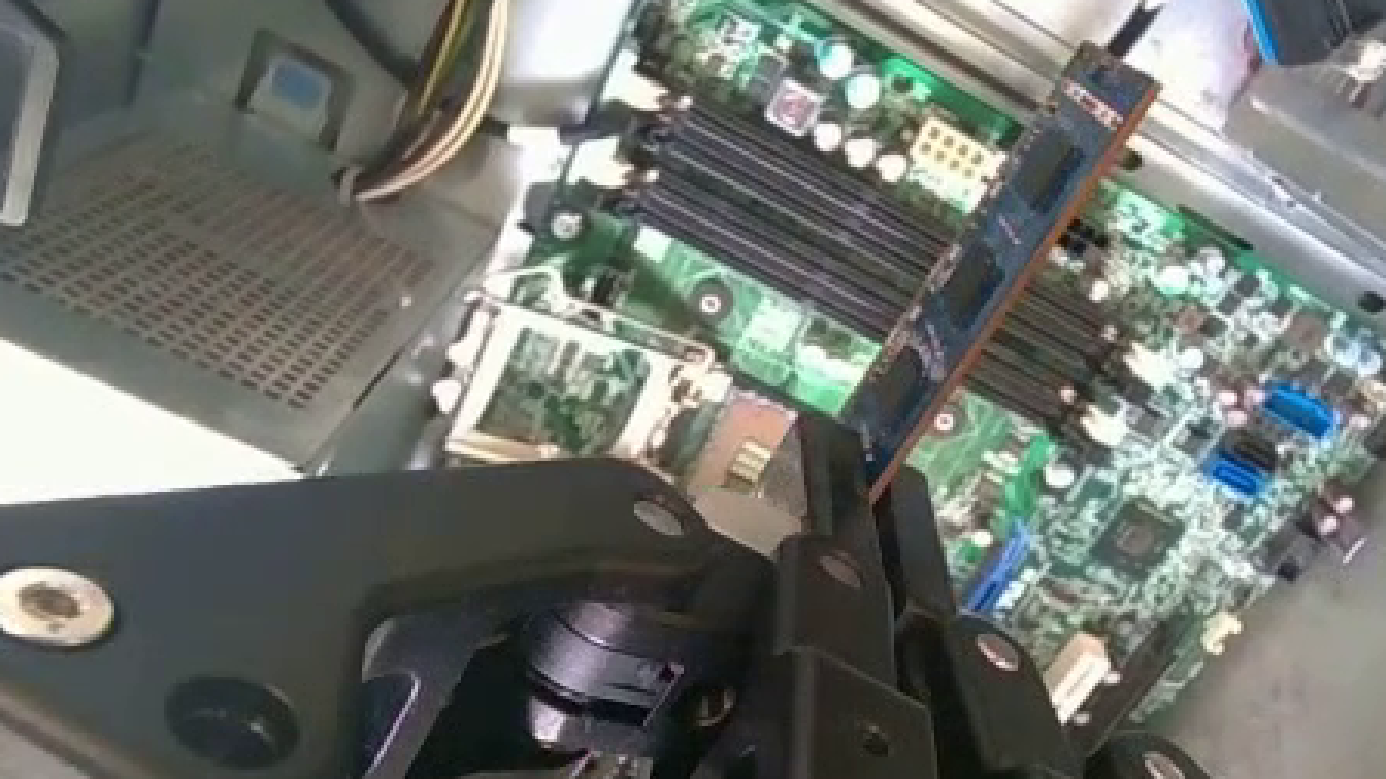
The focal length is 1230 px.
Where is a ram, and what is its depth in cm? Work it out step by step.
Position in the image: (1010, 258)
Endpoints: (864, 438), (1124, 69)
Span in pixels = sqrt((1124 - 864)^2 + (438 - 69)^2) = 451 px
Real span ≈ 5.3 cm
Distance = focal length * real span / span in pixels = 1230 * 5.3 / 451 = 14.5 cm
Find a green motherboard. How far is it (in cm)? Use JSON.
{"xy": [1211, 412], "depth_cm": 35.3}
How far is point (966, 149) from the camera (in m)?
0.307
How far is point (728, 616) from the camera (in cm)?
11.5
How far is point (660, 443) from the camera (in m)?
0.350
